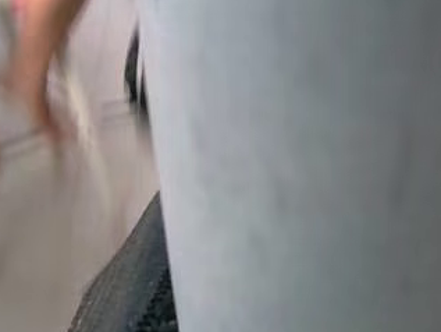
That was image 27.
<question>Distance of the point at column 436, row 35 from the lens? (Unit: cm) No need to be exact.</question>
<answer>5cm.</answer>
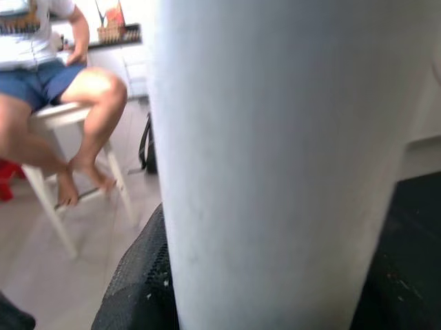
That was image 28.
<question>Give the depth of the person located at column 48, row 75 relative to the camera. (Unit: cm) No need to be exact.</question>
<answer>104cm.</answer>
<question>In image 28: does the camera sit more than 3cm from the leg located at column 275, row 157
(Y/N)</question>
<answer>Y.</answer>
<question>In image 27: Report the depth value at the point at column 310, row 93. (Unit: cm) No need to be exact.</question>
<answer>5cm.</answer>
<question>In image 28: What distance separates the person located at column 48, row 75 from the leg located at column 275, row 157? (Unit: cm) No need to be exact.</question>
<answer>123cm.</answer>
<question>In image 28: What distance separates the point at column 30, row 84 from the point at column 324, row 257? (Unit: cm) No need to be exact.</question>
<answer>123cm.</answer>
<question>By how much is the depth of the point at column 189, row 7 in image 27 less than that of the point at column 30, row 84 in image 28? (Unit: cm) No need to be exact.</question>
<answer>96cm.</answer>
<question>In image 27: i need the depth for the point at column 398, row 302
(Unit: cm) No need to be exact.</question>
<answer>6cm.</answer>
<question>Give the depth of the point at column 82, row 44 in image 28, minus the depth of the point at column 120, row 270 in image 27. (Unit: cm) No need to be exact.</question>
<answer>103cm.</answer>
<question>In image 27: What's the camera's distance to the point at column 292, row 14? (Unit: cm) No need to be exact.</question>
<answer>5cm.</answer>
